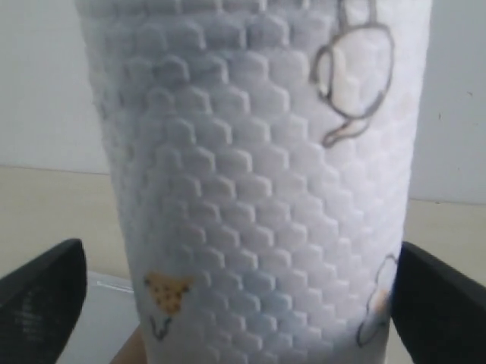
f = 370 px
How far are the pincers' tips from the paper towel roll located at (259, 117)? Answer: The paper towel roll located at (259, 117) is 7 cm away.
